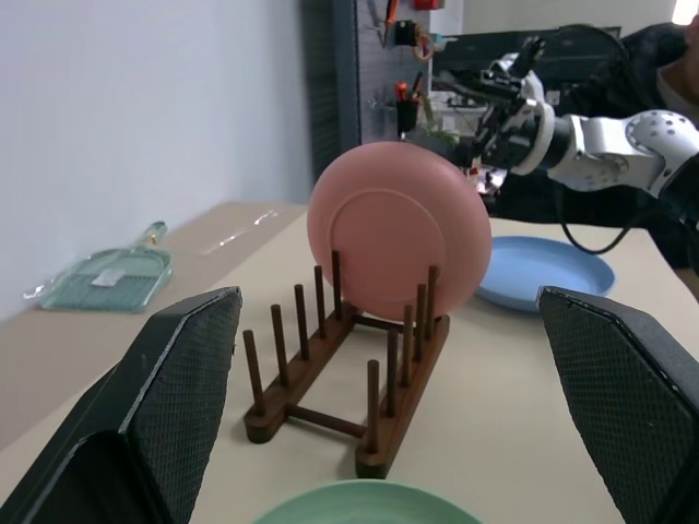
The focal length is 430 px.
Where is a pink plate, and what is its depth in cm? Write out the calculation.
Position in the image: (394, 206)
Opposite edges: (310, 239), (488, 220)
Size in pixels = √((488 - 310)² + (239 - 220)²) = 179 px
Real size ≈ 17.4 cm
Distance = focal length · real size / size in pixels = 430 · 17.4 / 179 = 41.8 cm
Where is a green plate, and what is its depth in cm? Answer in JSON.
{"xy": [353, 501], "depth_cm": 26.9}
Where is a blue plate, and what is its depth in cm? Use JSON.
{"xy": [525, 262], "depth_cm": 59.2}
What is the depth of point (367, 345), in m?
0.43
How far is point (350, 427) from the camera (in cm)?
32.5
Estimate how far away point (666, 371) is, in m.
0.06
